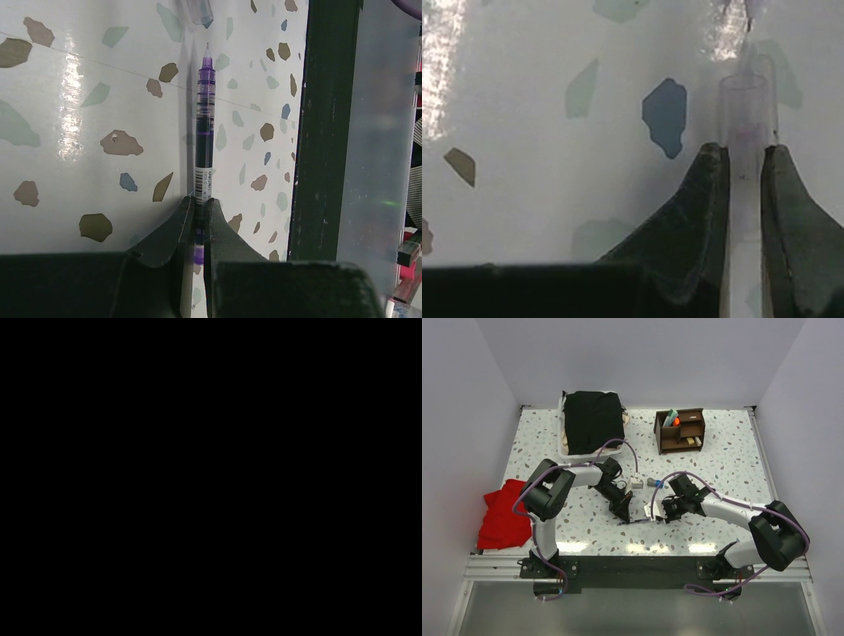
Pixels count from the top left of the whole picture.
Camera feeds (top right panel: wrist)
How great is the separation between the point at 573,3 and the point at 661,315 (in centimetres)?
11.6

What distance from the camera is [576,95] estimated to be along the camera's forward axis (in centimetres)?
15.6

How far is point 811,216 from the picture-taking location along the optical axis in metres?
0.098

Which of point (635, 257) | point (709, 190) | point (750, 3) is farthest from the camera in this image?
point (750, 3)

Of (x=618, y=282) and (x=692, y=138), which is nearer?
(x=618, y=282)

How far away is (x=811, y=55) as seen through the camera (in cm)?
15.4

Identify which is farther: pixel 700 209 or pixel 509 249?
pixel 509 249

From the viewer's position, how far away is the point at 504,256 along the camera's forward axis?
16.8 centimetres

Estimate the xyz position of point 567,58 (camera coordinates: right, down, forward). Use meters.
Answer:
(-0.015, -0.024, 0.153)

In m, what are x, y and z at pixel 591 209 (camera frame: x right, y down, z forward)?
(-0.010, 0.012, 0.165)

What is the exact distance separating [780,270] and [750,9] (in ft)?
0.287

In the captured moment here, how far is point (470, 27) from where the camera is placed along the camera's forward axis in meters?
0.151

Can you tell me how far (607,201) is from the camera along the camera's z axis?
164 mm

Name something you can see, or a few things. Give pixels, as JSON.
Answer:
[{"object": "clear cap", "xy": [750, 111]}]

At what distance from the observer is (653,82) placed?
0.155 metres

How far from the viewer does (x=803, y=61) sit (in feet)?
0.506

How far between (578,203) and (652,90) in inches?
1.33

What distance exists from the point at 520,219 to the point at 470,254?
15 mm
